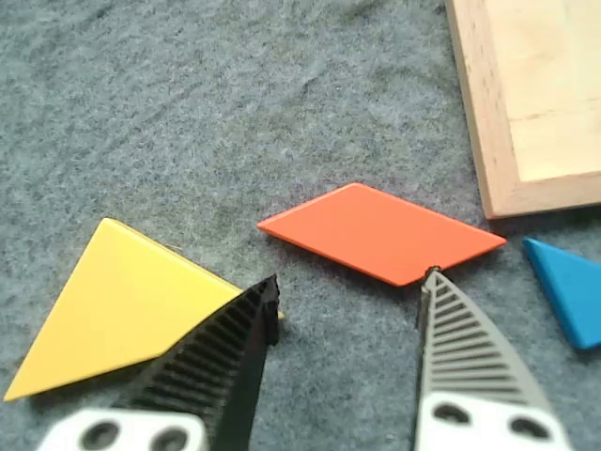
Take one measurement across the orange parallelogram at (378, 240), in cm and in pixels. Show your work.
True size: about 2.5 cm
Edges: (365, 274), (395, 197)
Size in pixels = sqrt((395 - 365)^2 + (274 - 197)^2) = 83 px
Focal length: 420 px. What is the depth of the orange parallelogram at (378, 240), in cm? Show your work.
Distance = focal length * true size / size in pixels = 420 * 2.5 / 83 = 12.7 cm
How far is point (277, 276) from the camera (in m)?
0.14
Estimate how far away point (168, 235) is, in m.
0.14
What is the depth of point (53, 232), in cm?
15.0
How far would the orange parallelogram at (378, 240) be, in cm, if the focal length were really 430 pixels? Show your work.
Distance = focal length * true size / size in pixels = 430 * 2.5 / 83 = 13.0 cm
